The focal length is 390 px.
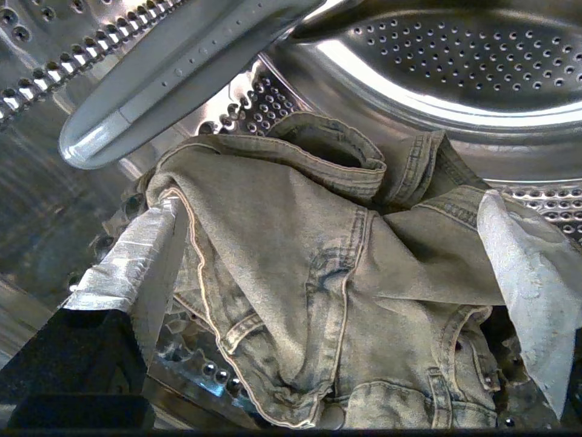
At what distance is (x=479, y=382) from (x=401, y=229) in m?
0.108

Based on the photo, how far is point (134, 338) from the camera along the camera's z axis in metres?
0.081

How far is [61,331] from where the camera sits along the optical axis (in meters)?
0.072

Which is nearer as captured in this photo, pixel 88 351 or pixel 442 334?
pixel 88 351

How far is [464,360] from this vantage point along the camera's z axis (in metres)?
0.242

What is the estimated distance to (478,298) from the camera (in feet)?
0.838

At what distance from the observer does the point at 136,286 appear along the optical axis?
83 mm

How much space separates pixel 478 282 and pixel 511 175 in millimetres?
159

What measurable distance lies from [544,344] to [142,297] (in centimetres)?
8.6

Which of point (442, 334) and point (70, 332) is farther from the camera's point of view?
point (442, 334)

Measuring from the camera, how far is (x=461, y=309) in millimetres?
257

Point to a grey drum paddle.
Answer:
(178, 67)

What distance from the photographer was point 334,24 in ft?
1.273

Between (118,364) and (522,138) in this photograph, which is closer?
(118,364)

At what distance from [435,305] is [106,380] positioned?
0.735 feet

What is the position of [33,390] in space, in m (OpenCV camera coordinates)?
(-0.040, 0.027, 0.061)

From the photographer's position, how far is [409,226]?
277 millimetres

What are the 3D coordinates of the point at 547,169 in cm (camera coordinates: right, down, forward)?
(23.4, -4.5, 35.2)

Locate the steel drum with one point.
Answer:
(487, 60)
